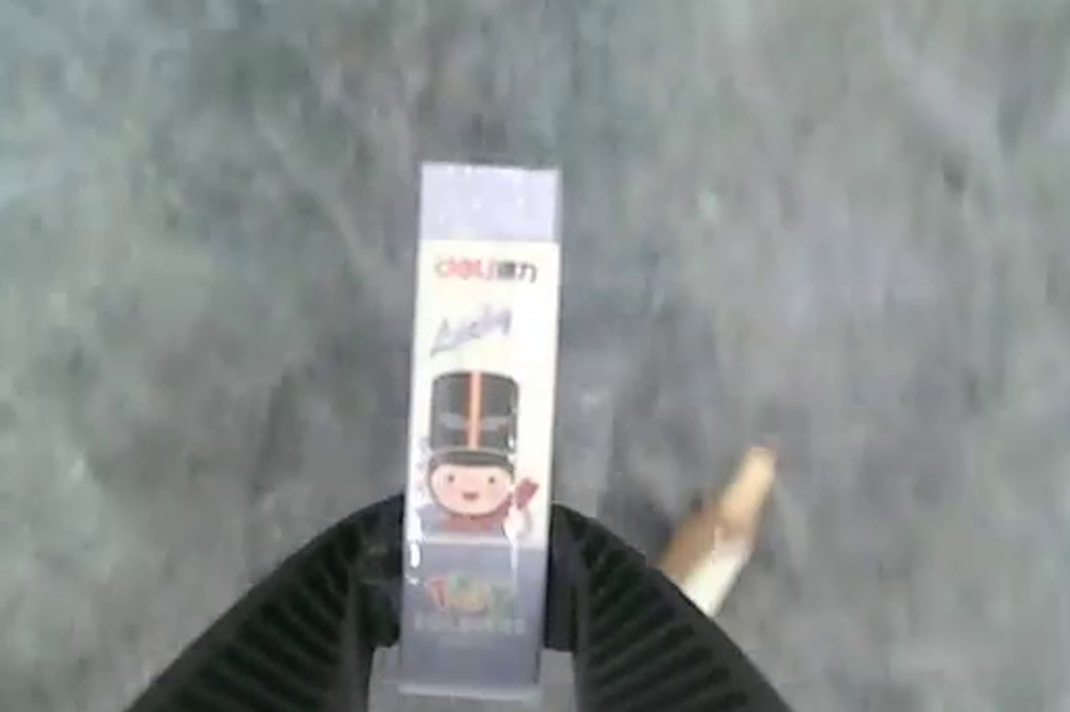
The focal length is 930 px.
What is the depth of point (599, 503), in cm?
17.0
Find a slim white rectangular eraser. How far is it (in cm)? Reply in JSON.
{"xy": [489, 323], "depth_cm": 11.8}
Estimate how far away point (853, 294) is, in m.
0.17
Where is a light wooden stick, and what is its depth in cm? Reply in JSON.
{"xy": [723, 508], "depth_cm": 16.5}
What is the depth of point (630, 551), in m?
0.12
